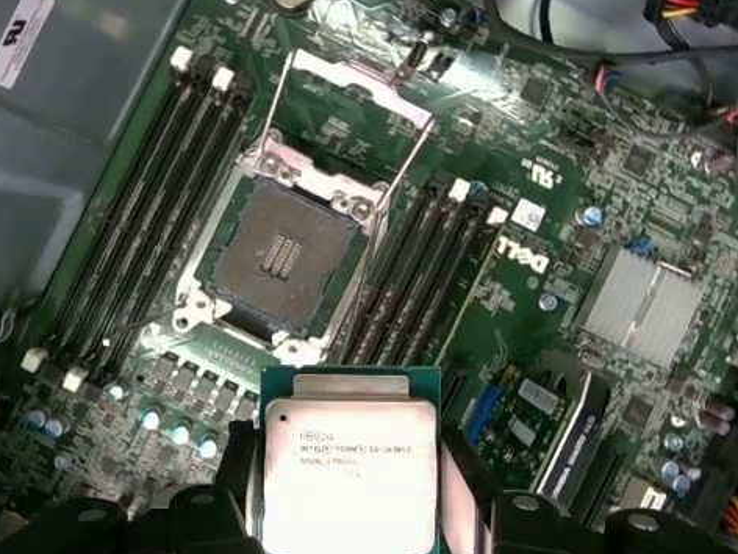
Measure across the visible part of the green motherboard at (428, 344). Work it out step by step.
Real span ~ 30.2 cm
Endpoints: (97, 191), (694, 468)
Span in pixels = sqrt((694 - 97)**2 + (468 - 191)**2) = 658 px
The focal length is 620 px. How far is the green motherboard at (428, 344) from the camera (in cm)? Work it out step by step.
Distance = focal length * real span / span in pixels = 620 * 30.2 / 658 = 28.5 cm
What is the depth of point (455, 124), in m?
0.286
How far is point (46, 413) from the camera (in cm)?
27.8
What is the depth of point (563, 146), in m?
0.287
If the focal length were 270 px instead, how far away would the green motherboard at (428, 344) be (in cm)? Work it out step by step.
Distance = focal length * real span / span in pixels = 270 * 30.2 / 658 = 12.4 cm
